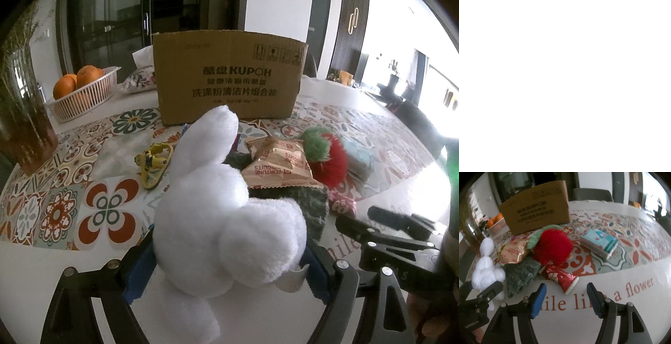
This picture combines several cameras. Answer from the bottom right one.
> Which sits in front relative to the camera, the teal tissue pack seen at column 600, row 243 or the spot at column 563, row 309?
The spot at column 563, row 309 is closer.
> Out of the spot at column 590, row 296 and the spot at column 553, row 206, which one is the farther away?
That's the spot at column 553, row 206.
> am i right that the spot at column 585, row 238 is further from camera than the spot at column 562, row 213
No.
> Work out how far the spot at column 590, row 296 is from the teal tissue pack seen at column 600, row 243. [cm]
My estimate is 9.8 cm.
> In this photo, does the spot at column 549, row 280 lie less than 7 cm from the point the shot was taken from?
No.
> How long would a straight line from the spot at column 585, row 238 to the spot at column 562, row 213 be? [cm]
Straight line: 13.5 cm.
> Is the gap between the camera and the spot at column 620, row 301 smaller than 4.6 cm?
No.
